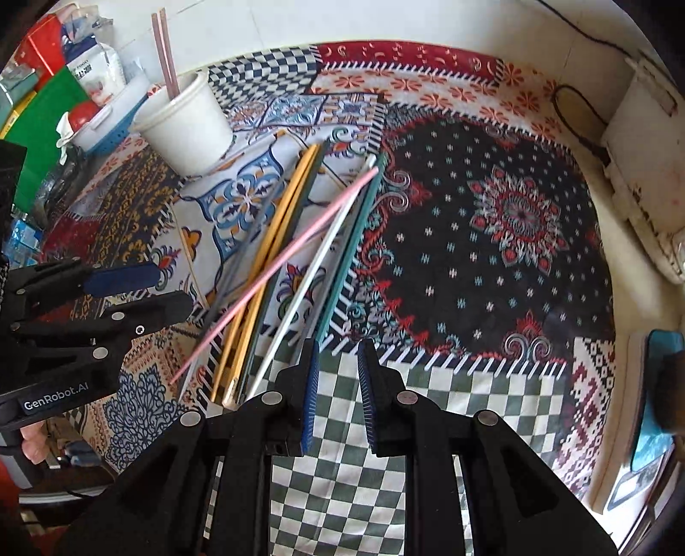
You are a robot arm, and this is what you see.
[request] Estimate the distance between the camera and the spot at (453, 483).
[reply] 1.7 in
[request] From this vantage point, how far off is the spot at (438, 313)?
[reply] 6.5 in
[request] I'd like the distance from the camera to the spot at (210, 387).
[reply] 6.6 in
